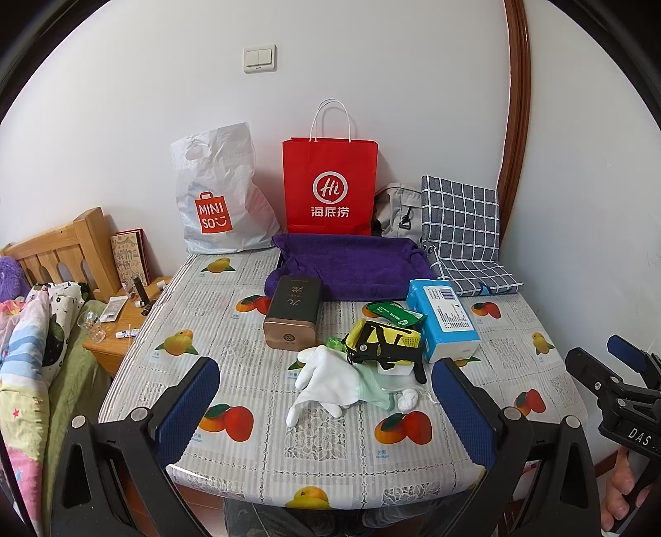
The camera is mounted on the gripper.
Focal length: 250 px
Prompt: To move the blue tissue pack at pixel (444, 318) toward the frame edge it is already nearest, should the wrist yaw left or right?
Response: Left

Prompt: Which way, left or right, should the blue tissue pack at pixel (444, 318) be pushed, as seen from the camera, to bring it to the middle of the picture?
Response: Left

